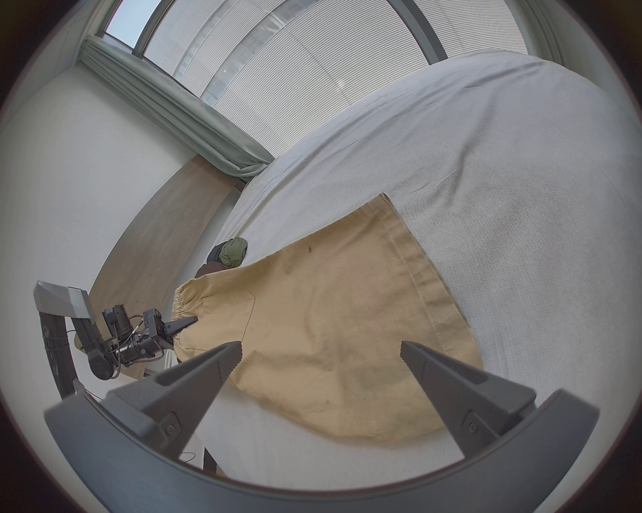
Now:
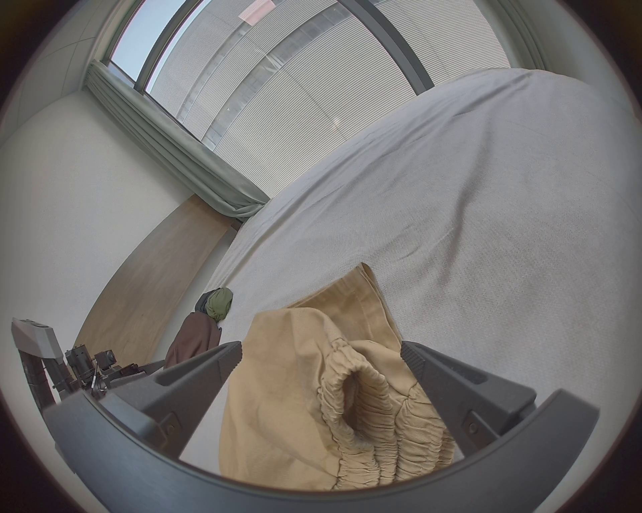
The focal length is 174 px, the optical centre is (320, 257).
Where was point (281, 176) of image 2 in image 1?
[286, 135]
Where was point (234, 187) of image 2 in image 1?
[238, 146]
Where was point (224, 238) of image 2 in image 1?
[228, 199]
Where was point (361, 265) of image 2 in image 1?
[382, 194]
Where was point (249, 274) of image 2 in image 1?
[264, 222]
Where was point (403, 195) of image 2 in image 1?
[415, 147]
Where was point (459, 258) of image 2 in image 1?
[460, 189]
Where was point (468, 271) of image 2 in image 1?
[467, 197]
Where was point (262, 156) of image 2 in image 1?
[268, 115]
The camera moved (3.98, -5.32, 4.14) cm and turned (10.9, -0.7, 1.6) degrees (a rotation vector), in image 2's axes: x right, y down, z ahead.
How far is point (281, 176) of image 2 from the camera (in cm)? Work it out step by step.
In image 1: (286, 135)
Lens distortion: too large to triangulate
Depth ≈ 119.7 cm
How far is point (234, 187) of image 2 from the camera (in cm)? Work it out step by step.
In image 1: (238, 146)
Lens distortion: too large to triangulate
Depth ≈ 113.0 cm
